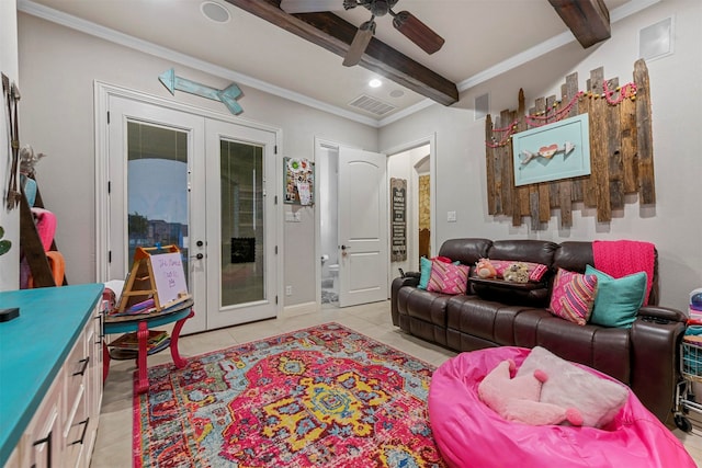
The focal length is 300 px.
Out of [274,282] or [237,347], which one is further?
[274,282]

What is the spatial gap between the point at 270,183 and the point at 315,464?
117 inches

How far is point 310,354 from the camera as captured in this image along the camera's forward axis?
8.64 ft

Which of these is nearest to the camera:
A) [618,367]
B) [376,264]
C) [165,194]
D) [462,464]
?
[462,464]

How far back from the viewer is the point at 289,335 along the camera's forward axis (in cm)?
310

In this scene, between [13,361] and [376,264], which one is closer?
[13,361]

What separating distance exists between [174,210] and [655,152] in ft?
14.0

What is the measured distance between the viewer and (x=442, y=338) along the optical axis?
8.93 feet

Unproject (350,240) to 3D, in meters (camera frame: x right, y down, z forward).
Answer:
(-0.01, 0.10, 4.39)

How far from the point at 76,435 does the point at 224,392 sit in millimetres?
1031

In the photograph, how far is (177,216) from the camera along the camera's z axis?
122 inches

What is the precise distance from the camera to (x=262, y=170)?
146 inches

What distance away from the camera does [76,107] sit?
258 centimetres

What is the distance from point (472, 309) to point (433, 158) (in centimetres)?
221

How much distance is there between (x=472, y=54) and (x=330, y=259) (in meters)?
4.18

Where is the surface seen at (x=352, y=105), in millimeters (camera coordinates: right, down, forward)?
(23, -1828, 4238)

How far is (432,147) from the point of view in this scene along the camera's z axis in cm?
400

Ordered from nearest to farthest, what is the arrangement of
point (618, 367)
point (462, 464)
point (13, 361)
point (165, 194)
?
point (13, 361), point (462, 464), point (618, 367), point (165, 194)

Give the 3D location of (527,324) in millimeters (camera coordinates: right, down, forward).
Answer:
(1286, 665, 2174)

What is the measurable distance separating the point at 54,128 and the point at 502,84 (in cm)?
429

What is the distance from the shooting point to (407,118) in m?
4.39

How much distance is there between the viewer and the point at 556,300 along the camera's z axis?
7.27ft

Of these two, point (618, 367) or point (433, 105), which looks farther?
point (433, 105)
